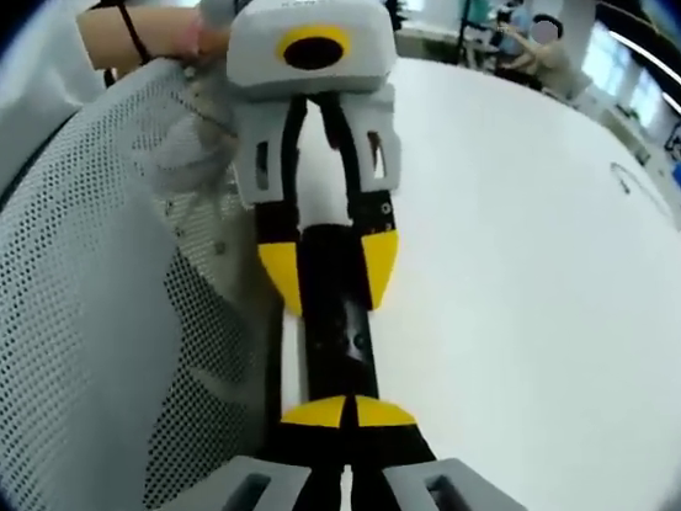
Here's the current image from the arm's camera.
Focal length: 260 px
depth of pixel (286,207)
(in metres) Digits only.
0.131
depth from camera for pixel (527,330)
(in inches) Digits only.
5.8
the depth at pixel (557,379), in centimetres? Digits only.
12.4
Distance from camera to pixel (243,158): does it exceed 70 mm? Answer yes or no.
yes
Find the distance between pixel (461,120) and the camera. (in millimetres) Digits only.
317
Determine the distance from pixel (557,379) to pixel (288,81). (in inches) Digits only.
9.7
